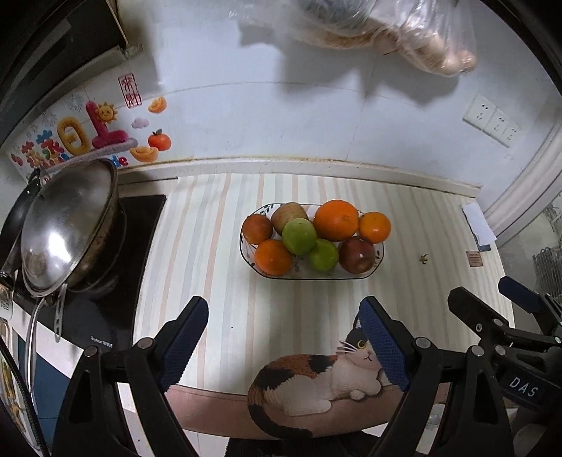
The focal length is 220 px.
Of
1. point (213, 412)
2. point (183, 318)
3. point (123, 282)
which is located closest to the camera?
point (183, 318)

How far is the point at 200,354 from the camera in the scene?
31.4 centimetres

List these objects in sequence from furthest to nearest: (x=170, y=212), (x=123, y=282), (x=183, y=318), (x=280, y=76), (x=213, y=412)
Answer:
(x=170, y=212) → (x=123, y=282) → (x=280, y=76) → (x=213, y=412) → (x=183, y=318)

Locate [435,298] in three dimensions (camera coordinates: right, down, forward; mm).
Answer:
(337, 133, 374)

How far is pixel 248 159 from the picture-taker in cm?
48.3

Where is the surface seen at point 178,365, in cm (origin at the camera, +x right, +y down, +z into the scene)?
(-4.4, 5.3, 7.2)

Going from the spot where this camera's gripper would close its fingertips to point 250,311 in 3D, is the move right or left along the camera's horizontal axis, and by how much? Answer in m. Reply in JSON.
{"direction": "left", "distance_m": 0.056}

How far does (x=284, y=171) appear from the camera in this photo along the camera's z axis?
51.0 cm

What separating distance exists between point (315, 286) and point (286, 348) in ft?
0.41

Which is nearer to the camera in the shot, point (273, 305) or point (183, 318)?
point (183, 318)

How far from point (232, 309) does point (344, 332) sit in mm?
203

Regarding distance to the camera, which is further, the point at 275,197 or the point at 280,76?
the point at 275,197

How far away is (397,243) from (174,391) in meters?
0.54

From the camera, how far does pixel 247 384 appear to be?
29.5cm

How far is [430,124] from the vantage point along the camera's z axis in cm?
36.1

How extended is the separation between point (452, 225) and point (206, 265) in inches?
25.31

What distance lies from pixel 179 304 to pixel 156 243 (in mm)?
150

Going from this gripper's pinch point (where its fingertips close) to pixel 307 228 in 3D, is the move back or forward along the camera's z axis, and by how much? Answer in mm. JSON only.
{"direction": "forward", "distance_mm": 209}

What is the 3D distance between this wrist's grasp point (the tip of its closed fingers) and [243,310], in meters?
0.26

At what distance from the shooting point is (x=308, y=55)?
26.6 cm

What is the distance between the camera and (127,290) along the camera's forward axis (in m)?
0.35

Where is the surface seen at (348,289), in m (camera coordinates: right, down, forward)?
(0.124, 0.095, 0.384)

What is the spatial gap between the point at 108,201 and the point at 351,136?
50.5 centimetres

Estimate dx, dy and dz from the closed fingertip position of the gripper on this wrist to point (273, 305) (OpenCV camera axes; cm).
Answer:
(-1.5, 8.3, 23.5)

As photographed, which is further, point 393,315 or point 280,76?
point 393,315

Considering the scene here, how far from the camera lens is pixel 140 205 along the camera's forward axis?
453 millimetres

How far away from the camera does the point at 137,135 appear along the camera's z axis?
38.4 cm
